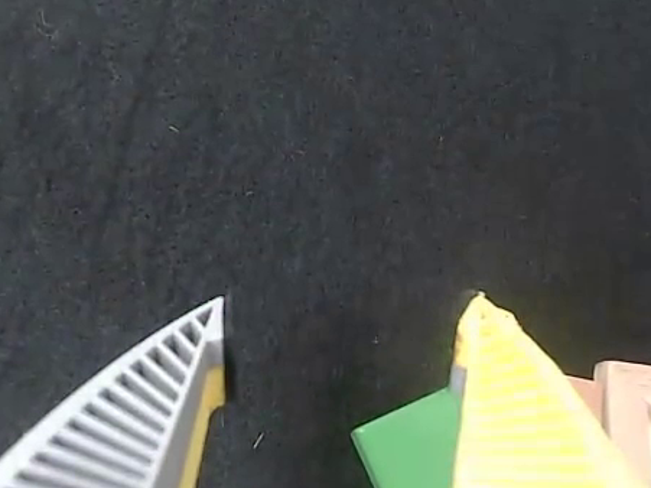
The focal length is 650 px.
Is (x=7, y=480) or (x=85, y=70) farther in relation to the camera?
(x=85, y=70)

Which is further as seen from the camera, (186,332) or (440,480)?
(440,480)

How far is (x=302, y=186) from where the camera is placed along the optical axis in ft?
0.61

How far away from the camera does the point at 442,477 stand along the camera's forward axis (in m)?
0.16

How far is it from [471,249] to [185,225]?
0.08 m

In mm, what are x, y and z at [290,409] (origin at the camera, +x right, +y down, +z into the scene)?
(-9, 41, 167)

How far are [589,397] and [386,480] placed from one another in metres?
0.05

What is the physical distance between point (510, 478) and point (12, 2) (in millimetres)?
196

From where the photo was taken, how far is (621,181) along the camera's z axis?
0.20m

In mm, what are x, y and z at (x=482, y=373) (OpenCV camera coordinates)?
(26, 21, 114)

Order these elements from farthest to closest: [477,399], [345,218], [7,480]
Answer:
[345,218] > [477,399] > [7,480]

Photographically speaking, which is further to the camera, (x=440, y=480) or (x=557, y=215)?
(x=557, y=215)

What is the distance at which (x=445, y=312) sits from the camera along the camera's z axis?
0.18 metres

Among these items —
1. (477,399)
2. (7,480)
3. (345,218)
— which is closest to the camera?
(7,480)

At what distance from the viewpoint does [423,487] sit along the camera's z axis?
15.6cm

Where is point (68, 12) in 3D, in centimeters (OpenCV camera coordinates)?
(-8.1, -7.3, 20.0)

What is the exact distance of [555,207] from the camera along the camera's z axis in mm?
193

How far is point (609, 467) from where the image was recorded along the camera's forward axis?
90mm

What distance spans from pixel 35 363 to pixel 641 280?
0.534 feet

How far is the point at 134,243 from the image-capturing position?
0.580 feet

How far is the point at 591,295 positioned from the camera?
18.5 cm

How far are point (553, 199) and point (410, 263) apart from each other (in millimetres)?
47

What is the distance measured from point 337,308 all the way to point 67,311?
2.81 inches
